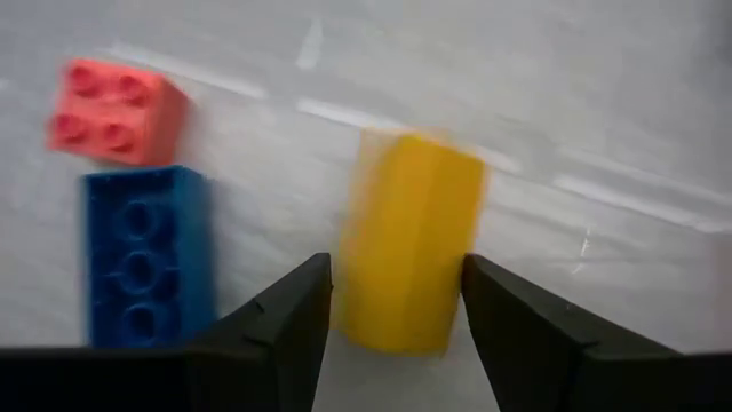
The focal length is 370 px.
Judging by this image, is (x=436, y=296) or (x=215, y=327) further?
(x=436, y=296)

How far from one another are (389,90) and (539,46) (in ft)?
0.195

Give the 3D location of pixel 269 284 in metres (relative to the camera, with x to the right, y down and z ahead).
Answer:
(-0.035, 0.028, 0.136)

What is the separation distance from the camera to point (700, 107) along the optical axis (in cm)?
13.7

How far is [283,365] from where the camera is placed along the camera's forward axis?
6.2 centimetres

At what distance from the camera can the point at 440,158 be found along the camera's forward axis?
10.6 centimetres

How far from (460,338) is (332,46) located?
0.119 m

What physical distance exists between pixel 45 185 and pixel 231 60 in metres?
0.086

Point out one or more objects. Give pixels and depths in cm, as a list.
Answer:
- yellow block (408,238): 10.4 cm
- blue block (145,254): 11.3 cm

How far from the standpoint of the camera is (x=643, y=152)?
5.35 inches

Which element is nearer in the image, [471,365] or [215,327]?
[215,327]

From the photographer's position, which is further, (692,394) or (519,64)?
(519,64)

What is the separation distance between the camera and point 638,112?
0.137 m

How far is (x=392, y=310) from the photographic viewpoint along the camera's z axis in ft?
0.337

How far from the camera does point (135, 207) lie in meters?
0.116

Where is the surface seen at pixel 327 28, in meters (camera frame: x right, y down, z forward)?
(-0.014, -0.069, 0.142)

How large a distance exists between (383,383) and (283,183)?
0.081m

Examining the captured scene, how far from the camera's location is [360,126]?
13.9 cm
